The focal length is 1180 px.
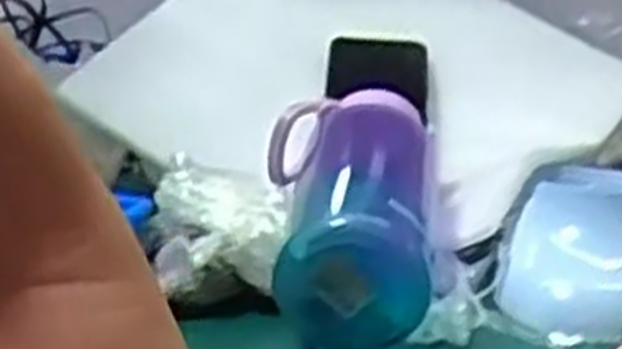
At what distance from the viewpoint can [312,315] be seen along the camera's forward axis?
683 mm

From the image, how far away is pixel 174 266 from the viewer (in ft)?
2.307

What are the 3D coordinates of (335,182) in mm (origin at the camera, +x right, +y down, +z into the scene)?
(16, 5, 748)

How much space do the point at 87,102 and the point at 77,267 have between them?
77.4 centimetres

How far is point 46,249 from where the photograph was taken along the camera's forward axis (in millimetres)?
152

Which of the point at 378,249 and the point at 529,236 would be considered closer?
the point at 378,249

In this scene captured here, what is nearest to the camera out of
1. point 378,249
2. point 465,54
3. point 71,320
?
point 71,320

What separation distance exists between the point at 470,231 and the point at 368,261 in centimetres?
13.8

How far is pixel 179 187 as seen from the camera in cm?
74.6

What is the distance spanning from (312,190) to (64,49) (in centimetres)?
57.6

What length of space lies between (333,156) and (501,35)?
10.43 inches

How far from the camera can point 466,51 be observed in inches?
36.57

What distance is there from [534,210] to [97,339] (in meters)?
0.630

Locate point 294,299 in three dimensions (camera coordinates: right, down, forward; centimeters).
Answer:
(-0.9, 7.2, 67.9)

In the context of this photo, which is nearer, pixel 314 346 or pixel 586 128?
pixel 314 346

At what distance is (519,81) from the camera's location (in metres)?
0.949

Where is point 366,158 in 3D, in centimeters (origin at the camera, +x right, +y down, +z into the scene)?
(3.6, -1.0, 75.8)

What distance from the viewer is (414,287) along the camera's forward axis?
65.6 centimetres

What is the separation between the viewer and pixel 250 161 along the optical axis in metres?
1.074

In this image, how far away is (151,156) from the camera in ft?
3.297

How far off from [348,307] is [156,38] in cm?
36.2

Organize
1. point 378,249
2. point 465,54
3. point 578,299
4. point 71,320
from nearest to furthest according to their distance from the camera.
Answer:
point 71,320 → point 378,249 → point 578,299 → point 465,54

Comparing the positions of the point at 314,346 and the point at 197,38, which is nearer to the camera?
the point at 314,346
